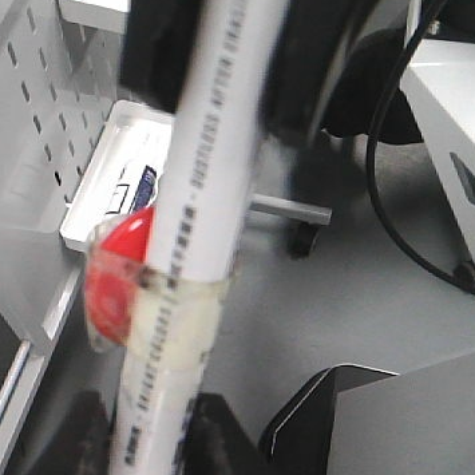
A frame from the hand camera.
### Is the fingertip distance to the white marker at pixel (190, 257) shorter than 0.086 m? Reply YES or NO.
YES.

